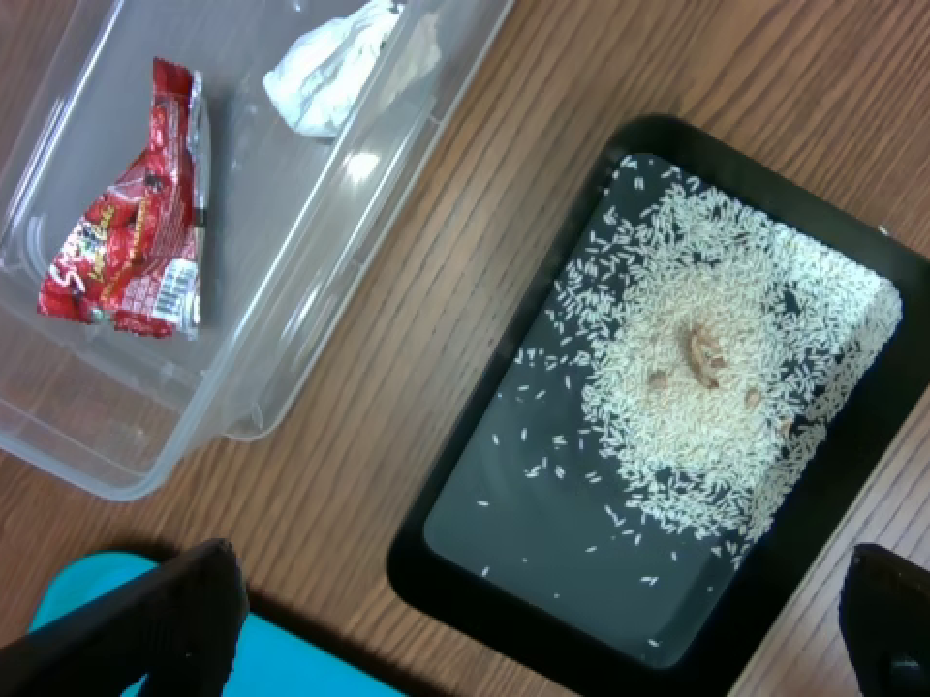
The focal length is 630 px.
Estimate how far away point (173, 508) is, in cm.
36.0
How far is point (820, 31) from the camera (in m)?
0.31
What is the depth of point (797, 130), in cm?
31.9
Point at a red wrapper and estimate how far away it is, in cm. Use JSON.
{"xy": [124, 270], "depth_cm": 30.3}
